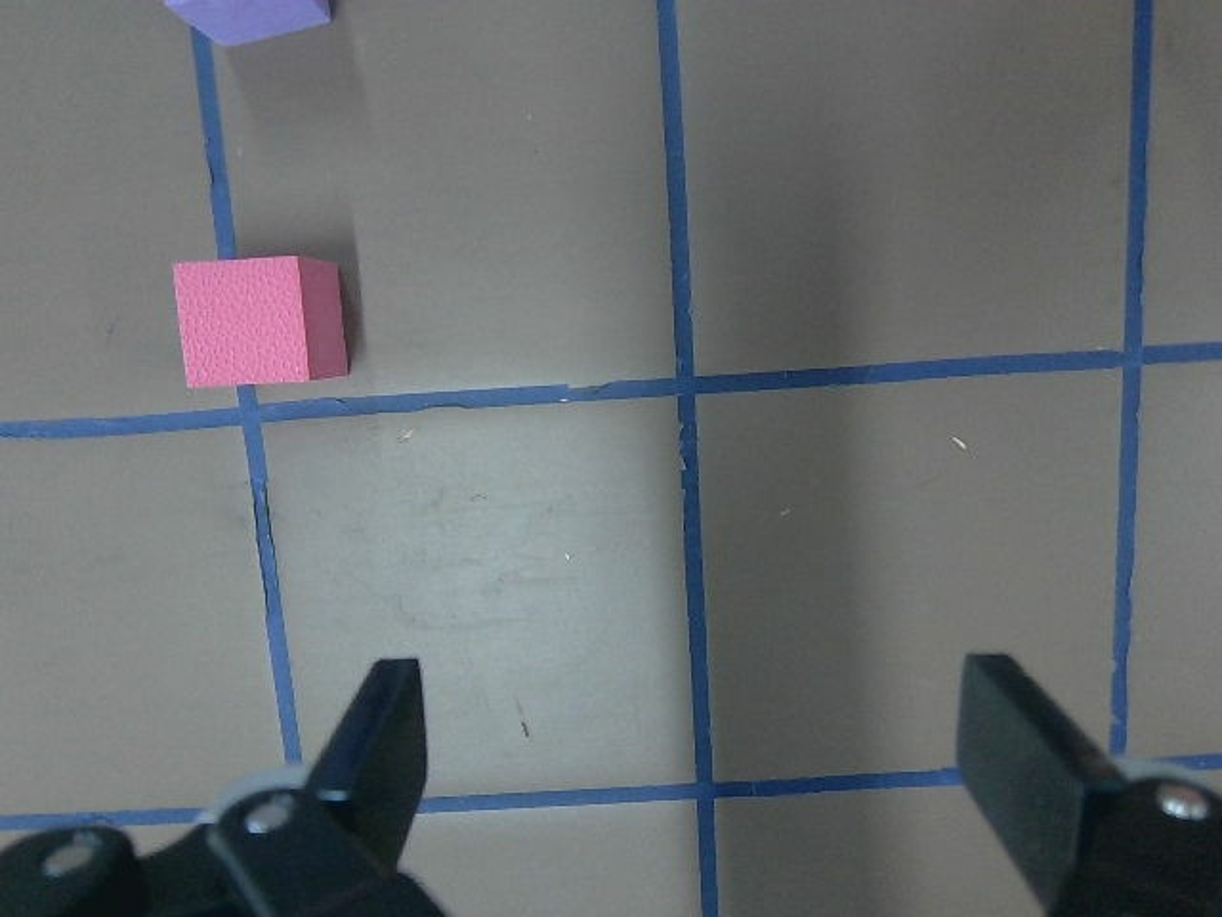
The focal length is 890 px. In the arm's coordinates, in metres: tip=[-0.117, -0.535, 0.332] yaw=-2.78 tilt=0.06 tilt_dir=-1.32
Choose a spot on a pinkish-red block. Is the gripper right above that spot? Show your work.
Pinkish-red block: at (260, 319)
Going straight down, the gripper lands at: (658, 438)
Error right in the picture ≈ -0.187 m
Error up in the picture ≈ 0.068 m
Picture right, in the arm's axes = (cos(yaw), sin(yaw)) = (cos(-2.78), sin(-2.78)) = (-0.935, -0.354)
Picture up, in the arm's axes = (-sin(yaw), cos(yaw)) = (0.354, -0.935)
Move = error right × picture right + error up × picture up = -0.187 × (-0.935, -0.354) + 0.068 × (0.354, -0.935) = (0.199, 0.003) m
Target = tip + move = (-0.117, -0.535) + (0.199, 0.003) = (0.082, -0.532) m
Distance to move = √(0.199² + 0.003²) = 0.199 m
Lined up (within 0.02 m)? 0.199 ≥ 0.02, so no
